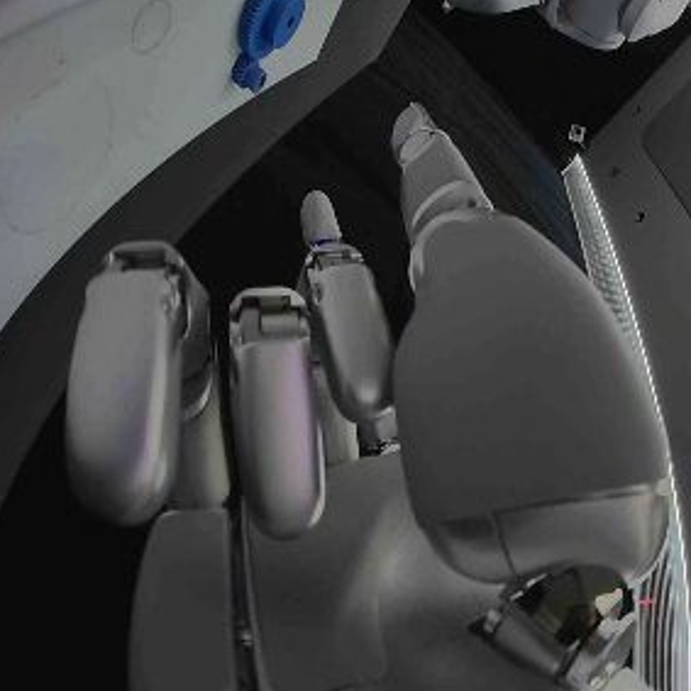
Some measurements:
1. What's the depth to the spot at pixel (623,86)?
~159.4cm.
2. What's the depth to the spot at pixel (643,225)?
~139.8cm.
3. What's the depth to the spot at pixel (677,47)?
~116.9cm.
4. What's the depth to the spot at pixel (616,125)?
~172.8cm.
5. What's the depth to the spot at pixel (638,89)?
~154.2cm.
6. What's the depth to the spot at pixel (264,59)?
~23.1cm.
